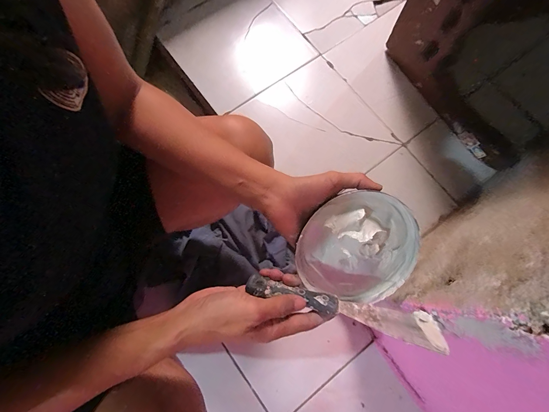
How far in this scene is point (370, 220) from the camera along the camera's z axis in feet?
1.067

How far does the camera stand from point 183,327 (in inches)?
9.56

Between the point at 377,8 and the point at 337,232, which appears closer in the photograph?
the point at 337,232

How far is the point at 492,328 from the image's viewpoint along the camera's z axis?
22.6 centimetres

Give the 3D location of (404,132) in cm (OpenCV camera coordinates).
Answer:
(30.0, -16.9, 64.7)

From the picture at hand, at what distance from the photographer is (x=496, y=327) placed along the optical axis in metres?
0.222

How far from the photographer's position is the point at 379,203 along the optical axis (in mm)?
321

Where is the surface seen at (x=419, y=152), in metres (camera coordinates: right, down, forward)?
(0.331, -0.121, 0.639)

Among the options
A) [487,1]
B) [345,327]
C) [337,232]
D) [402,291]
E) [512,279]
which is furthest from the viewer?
[345,327]

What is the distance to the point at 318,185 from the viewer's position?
306mm

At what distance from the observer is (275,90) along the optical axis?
0.659 meters

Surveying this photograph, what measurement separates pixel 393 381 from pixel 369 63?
2.398ft

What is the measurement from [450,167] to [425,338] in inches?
19.23

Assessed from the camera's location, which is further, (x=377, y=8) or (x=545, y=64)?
(x=377, y=8)

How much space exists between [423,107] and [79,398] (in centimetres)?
78.8

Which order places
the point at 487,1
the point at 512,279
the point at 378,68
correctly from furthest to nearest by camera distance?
the point at 378,68 > the point at 487,1 > the point at 512,279

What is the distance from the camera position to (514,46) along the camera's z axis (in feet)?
1.656

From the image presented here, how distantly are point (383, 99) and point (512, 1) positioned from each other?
0.860 ft

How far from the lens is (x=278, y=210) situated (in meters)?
0.303

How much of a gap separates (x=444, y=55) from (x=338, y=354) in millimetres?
682

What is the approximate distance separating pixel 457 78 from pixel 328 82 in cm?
27.6

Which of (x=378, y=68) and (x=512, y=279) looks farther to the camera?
(x=378, y=68)

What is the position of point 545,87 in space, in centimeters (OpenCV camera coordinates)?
(48.7, -21.3, 50.2)
